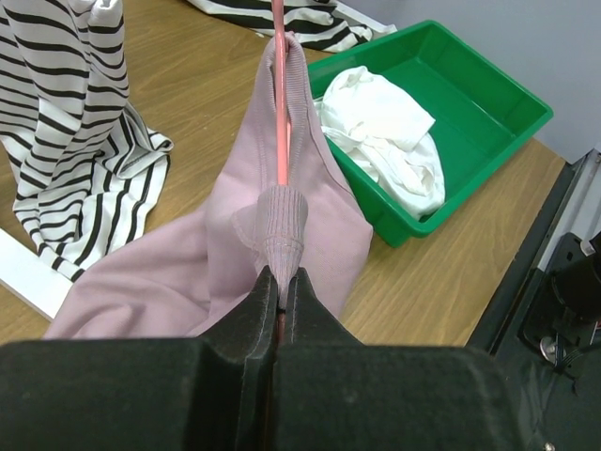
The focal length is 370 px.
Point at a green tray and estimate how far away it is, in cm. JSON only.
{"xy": [485, 113], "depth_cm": 60.0}
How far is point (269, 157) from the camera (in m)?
0.168
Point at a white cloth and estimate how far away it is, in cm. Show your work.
Position in the image: (372, 119)
Edges: (332, 81), (444, 188)
Apparent size = sqrt((444 - 332)**2 + (188 - 81)**2) = 155 px
Actual size ~ 20.2 cm
Depth = focal length * actual size / apparent size = 370 * 20.2 / 155 = 48.2 cm
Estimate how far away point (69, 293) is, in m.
0.265
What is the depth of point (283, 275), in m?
0.128
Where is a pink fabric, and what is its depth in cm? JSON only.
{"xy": [170, 284], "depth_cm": 31.2}
